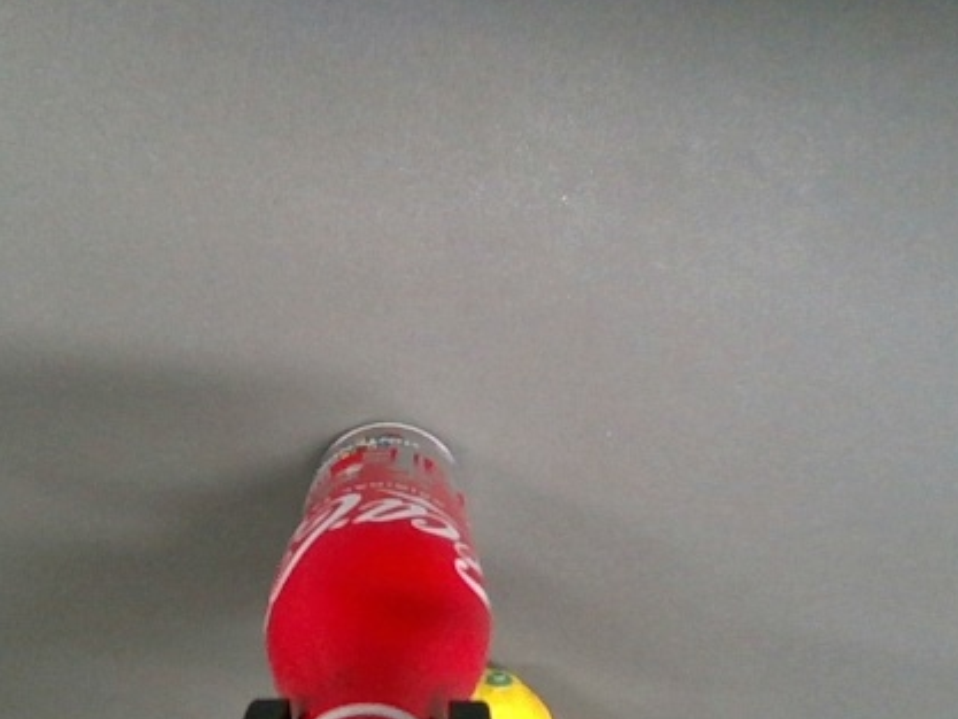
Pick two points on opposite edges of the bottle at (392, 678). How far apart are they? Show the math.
Actual span ~ 4.1 cm
Opposite edges: (274, 678), (479, 678)
Span in the image = 479 - 274 = 205 px
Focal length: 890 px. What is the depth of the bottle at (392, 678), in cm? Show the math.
Depth = focal length * actual span / span in the image = 890 * 4.1 / 205 = 17.8 cm
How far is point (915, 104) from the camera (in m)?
0.279
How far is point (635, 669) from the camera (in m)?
0.318
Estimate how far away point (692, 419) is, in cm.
29.8
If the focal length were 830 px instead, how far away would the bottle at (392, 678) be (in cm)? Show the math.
Depth = focal length * actual span / span in the image = 830 * 4.1 / 205 = 16.6 cm
